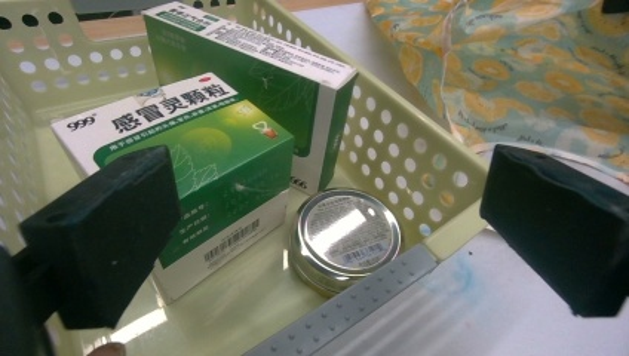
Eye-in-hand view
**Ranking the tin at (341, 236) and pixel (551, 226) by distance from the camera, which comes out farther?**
The farther one is the tin at (341, 236).

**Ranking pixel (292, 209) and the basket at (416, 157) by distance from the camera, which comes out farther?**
The farther one is pixel (292, 209).

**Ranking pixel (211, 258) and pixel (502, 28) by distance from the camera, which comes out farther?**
The farther one is pixel (502, 28).

